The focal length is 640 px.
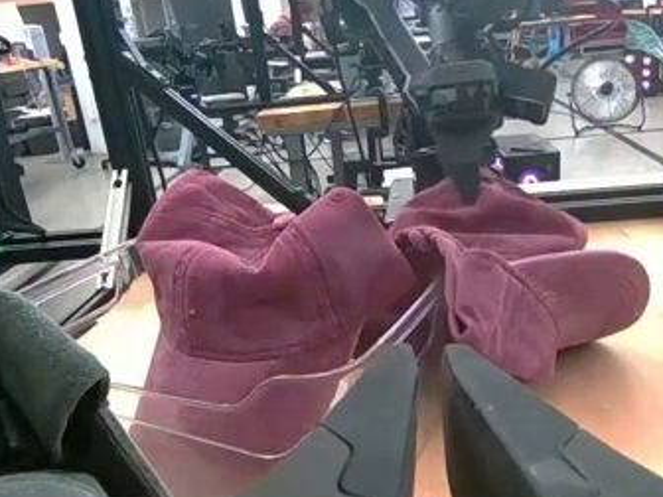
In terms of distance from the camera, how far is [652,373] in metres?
0.432

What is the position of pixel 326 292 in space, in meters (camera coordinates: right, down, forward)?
(-0.002, 0.026, 0.376)

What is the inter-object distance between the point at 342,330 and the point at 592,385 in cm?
18.6

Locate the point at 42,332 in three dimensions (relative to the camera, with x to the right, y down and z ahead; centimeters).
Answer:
(-12.1, 3.6, 27.3)

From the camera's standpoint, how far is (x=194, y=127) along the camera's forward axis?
0.802m

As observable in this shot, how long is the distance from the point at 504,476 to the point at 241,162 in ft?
2.527

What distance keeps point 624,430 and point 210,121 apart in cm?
60.7

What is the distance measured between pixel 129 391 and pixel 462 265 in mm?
290

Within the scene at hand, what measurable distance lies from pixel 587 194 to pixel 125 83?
57.3 centimetres

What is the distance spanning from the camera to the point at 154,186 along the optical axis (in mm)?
819

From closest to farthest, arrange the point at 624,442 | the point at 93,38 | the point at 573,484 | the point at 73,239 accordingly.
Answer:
the point at 573,484 → the point at 624,442 → the point at 93,38 → the point at 73,239

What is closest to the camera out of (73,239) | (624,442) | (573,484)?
(573,484)

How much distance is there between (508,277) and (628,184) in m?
0.500

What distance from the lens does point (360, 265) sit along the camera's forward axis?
0.378m

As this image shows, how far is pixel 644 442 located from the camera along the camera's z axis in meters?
0.365

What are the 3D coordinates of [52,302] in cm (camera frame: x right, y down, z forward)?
(-30.3, 6.0, 70.8)

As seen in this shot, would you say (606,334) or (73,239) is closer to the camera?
(606,334)

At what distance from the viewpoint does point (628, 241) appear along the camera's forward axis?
26.50 inches

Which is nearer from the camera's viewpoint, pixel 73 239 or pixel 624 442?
pixel 624 442

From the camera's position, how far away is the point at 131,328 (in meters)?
0.639

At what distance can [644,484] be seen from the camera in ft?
0.197

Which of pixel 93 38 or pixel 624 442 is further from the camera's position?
pixel 93 38

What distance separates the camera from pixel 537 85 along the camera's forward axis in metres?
0.580
